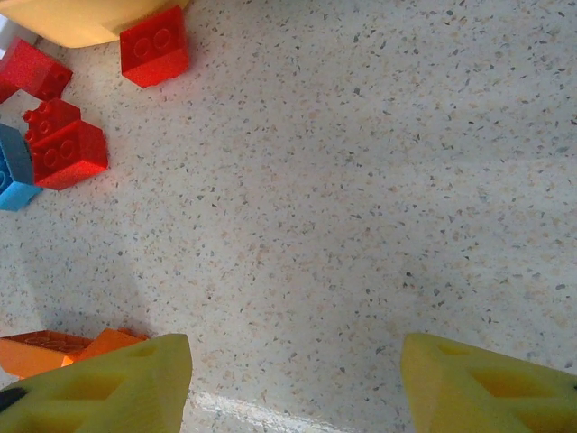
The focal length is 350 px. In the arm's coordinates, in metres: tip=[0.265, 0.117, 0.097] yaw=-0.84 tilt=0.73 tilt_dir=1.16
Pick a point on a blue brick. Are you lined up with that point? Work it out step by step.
Blue brick: at (16, 175)
Going straight down, the gripper lands at: (357, 322)
Error right in the picture ≈ -0.239 m
Error up in the picture ≈ 0.099 m
Picture right, in the arm's axes = (cos(yaw), sin(yaw)) = (cos(-0.84), sin(-0.84)) = (0.667, -0.745)
Picture up, in the arm's axes = (-sin(yaw), cos(yaw)) = (0.745, 0.667)
Move = error right * picture right + error up * picture up = -0.239 * (0.667, -0.745) + 0.099 * (0.745, 0.667) = (-0.086, 0.244) m
Goal = tip + move = (0.265, 0.117) + (-0.086, 0.244) = (0.179, 0.361) m
Distance to move = sqrt((-0.086)^2 + 0.244^2) = 0.259 m
Lined up (within 0.02 m)? 0.259 >= 0.02, so no
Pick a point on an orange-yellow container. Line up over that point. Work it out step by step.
Orange-yellow container: at (70, 23)
Going straight down, the gripper lands at: (357, 322)
Error right in the picture ≈ -0.171 m
Error up in the picture ≈ 0.188 m
Picture right, in the arm's axes = (cos(yaw), sin(yaw)) = (cos(-0.84), sin(-0.84)) = (0.667, -0.745)
Picture up, in the arm's axes = (-sin(yaw), cos(yaw)) = (0.745, 0.667)
Move = error right * picture right + error up * picture up = -0.171 * (0.667, -0.745) + 0.188 * (0.745, 0.667) = (0.026, 0.253) m
Goal = tip + move = (0.265, 0.117) + (0.026, 0.253) = (0.291, 0.370) m
Distance to move = sqrt(0.026^2 + 0.253^2) = 0.254 m
Lined up to begin with (within 0.02 m)? 0.254 >= 0.02, so no
